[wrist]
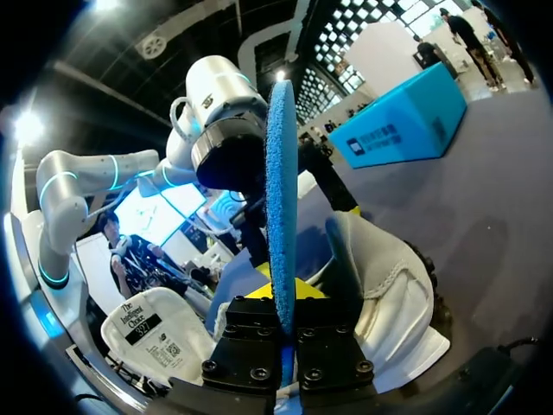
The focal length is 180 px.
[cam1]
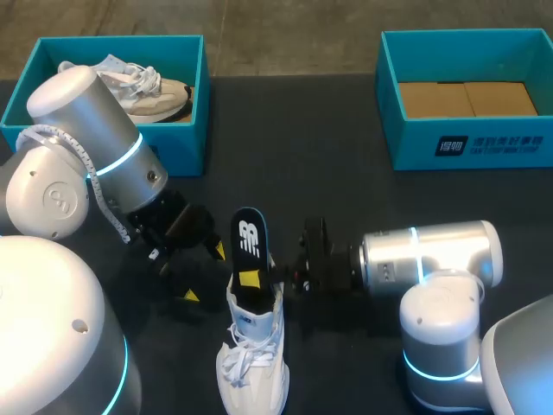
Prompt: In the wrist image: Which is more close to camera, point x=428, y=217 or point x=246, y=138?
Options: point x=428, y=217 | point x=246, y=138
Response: point x=246, y=138

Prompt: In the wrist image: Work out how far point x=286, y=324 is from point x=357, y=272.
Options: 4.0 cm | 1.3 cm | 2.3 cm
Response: 4.0 cm

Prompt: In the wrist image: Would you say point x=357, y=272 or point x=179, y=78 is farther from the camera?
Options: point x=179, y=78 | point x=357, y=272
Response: point x=179, y=78

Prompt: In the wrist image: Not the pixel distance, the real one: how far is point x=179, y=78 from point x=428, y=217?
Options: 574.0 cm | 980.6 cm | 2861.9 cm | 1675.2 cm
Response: 574.0 cm

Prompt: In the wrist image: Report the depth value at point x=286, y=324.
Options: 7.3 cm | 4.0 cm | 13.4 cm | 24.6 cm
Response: 7.3 cm

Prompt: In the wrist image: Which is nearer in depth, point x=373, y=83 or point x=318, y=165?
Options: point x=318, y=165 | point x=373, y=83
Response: point x=318, y=165

